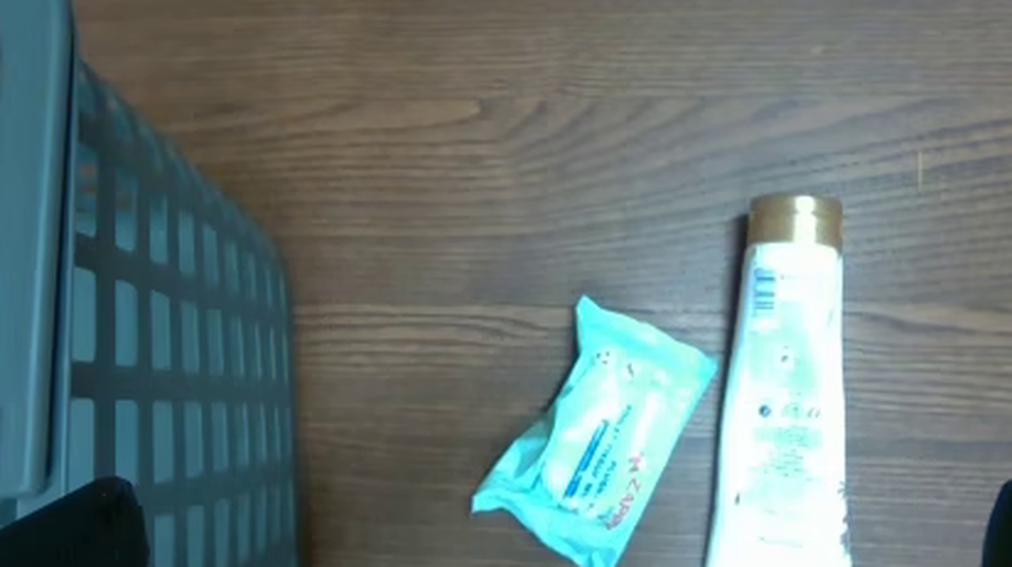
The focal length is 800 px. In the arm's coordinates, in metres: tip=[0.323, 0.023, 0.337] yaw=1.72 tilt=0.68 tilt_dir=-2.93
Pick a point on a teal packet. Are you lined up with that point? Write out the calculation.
Teal packet: at (573, 477)
Going straight down, the gripper lands at: (576, 449)
Error right in the image ≈ -0.001 m
Error up in the image ≈ -0.014 m
Image right, in the arm's axes = (cos(yaw), sin(yaw)) = (cos(1.72), sin(1.72)) = (-0.149, 0.989)
Image up, in the arm's axes = (-sin(yaw), cos(yaw)) = (-0.989, -0.149)
Move = error right · image right + error up · image up = -0.001 · (-0.149, 0.989) + (-0.014) · (-0.989, -0.149) = (0.014, 0.001) m
New position = tip + move = (0.323, 0.023) + (0.014, 0.001) = (0.337, 0.024) m
Length of the move = √(0.014² + 0.001²) = 0.014 m
Lined up (within 0.02 m)? 0.014 < 0.02, so yes
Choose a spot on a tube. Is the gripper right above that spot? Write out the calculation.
Tube: at (779, 563)
Going straight down, the gripper lands at: (576, 449)
Error right in the image ≈ 0.098 m
Error up in the image ≈ -0.052 m
Image right, in the arm's axes = (cos(yaw), sin(yaw)) = (cos(1.72), sin(1.72)) = (-0.149, 0.989)
Image up, in the arm's axes = (-sin(yaw), cos(yaw)) = (-0.989, -0.149)
Move = error right · image right + error up · image up = 0.098 · (-0.149, 0.989) + (-0.052) · (-0.989, -0.149) = (0.037, 0.105) m
New position = tip + move = (0.323, 0.023) + (0.037, 0.105) = (0.360, 0.128) m
Length of the move = √(0.037² + 0.105²) = 0.111 m
Lined up (within 0.02 m)? 0.111 ≥ 0.02, so no
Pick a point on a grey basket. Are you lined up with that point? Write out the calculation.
Grey basket: at (25, 303)
Going straight down, the gripper lands at: (576, 449)
Error right in the image ≈ -0.116 m
Error up in the image ≈ 0.036 m
Image right, in the arm's axes = (cos(yaw), sin(yaw)) = (cos(1.72), sin(1.72)) = (-0.149, 0.989)
Image up, in the arm's axes = (-sin(yaw), cos(yaw)) = (-0.989, -0.149)
Move = error right · image right + error up · image up = -0.116 · (-0.149, 0.989) + 0.036 · (-0.989, -0.149) = (-0.018, -0.120) m
New position = tip + move = (0.323, 0.023) + (-0.018, -0.120) = (0.305, -0.097) m
Length of the move = √((-0.018)² + (-0.120)²) = 0.121 m
Lined up (within 0.02 m)? 0.121 ≥ 0.02, so no
